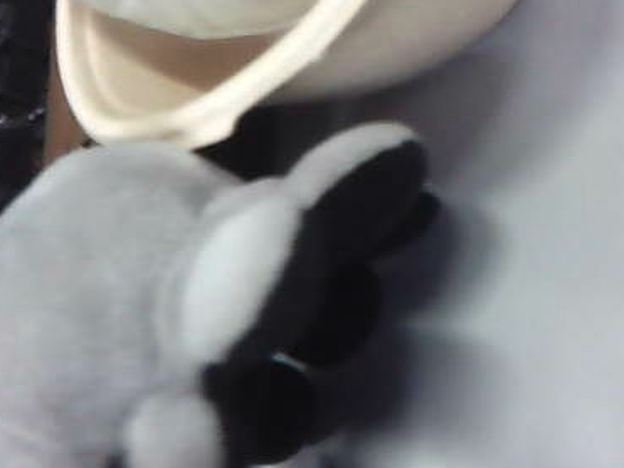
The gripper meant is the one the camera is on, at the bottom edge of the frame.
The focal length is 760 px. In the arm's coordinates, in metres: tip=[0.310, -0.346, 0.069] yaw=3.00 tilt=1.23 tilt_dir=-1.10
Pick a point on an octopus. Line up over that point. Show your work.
Octopus: at (84, 327)
Spot straight below the gripper: (223, 464)
Gap right in the picture ≈ -0.011 m
Gap up in the picture ≈ 0.017 m
Picture right, in the arm's axes = (cos(yaw), sin(yaw)) = (cos(3.00), sin(3.00)) = (-0.990, 0.141)
Picture up, in the arm's axes = (-sin(yaw), cos(yaw)) = (-0.141, -0.990)
Move = gap right · picture right + gap up · picture up = -0.011 · (-0.990, 0.141) + 0.017 · (-0.141, -0.990) = (0.008, -0.018) m
Target = tip + move = (0.310, -0.346) + (0.008, -0.018) = (0.318, -0.364) m
Distance to move = √(0.008² + (-0.018)²) = 0.01970 m
Lined up before moving (within 0.02 m)? 0.01970 < 0.02, so yes
